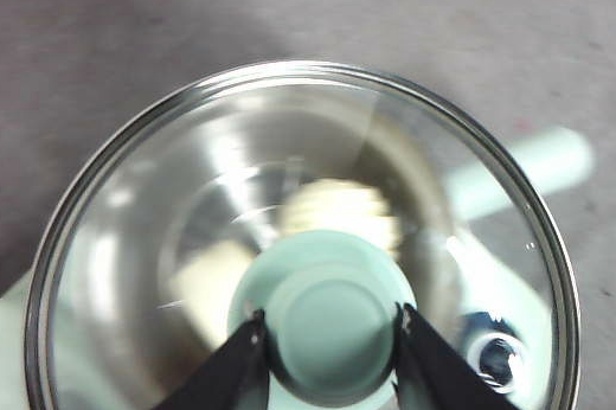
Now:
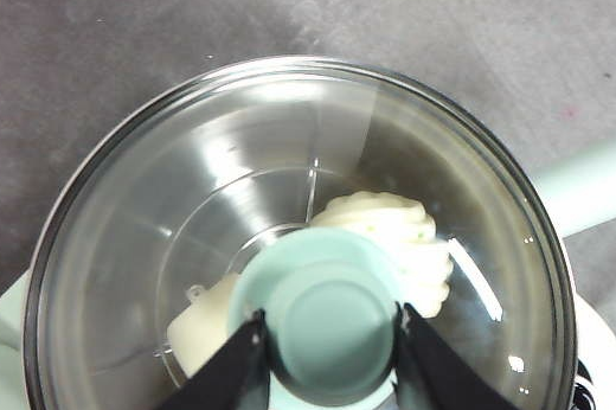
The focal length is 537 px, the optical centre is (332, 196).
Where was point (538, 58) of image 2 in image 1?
[495, 80]
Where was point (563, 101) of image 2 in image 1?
[516, 116]
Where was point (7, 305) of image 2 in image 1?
hidden
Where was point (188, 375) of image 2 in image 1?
[187, 305]
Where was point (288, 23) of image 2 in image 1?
[283, 50]
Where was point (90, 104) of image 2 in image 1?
[121, 115]
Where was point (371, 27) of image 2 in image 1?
[352, 54]
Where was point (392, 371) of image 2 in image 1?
moved
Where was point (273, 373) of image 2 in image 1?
moved
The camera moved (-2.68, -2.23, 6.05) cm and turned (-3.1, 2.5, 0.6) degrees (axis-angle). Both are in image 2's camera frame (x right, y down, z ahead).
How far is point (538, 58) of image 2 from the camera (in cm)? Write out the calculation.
Same point in image 1: (495, 80)
Lens distortion: small
Corrected for the turn = (495, 80) rotated by (3.1, -2.5, -0.6) degrees = (470, 49)
Shift in x = 470 - 538 = -68 px
Pixels from centre = 470 - 332 = 138 px
Depth = (focal length · move right - pixels from centre · move ahead) / shift = (537 · (-2.68) - 138 · 6.05) / (-68) = (-1439.16 - 834.9) / (-68) = -2274.06 / (-68) = 33.4 cm
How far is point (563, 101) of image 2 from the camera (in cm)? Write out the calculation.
Same point in image 1: (516, 116)
Lens distortion: small
Corrected for the turn = (516, 116) rotated by (3.1, -2.5, -0.6) degrees = (491, 86)
Shift in x = 491 - 563 = -72 px
Pixels from centre = 491 - 332 = 159 px
Depth = (focal length · move right - pixels from centre · move ahead) / shift = (537 · (-2.68) - 159 · 6.05) / (-72) = (-1439.16 - 961.95) / (-72) = -2401.11 / (-72) = 33.3 cm
